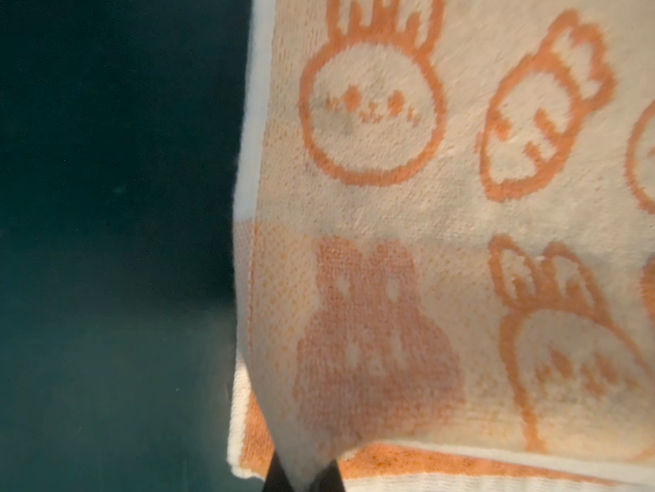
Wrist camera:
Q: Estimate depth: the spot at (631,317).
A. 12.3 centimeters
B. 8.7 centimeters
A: A
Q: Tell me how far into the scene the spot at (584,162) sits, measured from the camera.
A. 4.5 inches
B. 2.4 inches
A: A
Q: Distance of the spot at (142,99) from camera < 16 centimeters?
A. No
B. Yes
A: B
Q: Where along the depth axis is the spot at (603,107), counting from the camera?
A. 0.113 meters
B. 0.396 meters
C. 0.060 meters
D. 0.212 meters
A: A
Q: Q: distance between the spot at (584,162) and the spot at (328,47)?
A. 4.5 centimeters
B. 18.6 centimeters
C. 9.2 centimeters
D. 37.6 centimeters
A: C
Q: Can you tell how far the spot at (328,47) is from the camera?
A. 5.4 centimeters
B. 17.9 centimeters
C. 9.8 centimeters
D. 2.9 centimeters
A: C
